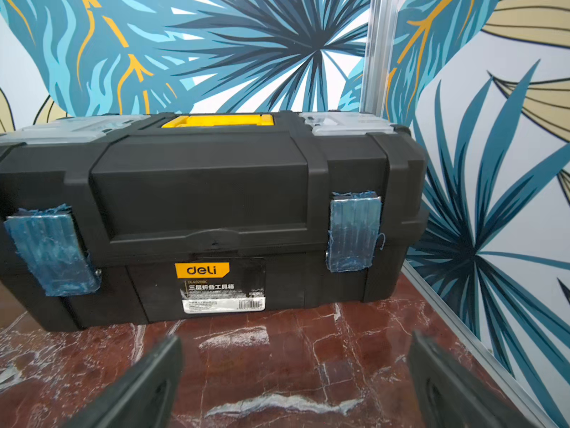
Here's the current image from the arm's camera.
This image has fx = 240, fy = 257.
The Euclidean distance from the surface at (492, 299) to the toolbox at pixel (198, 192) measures 343 millimetres.
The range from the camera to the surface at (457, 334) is 253 millimetres.
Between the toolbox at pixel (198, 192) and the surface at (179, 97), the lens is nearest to the toolbox at pixel (198, 192).
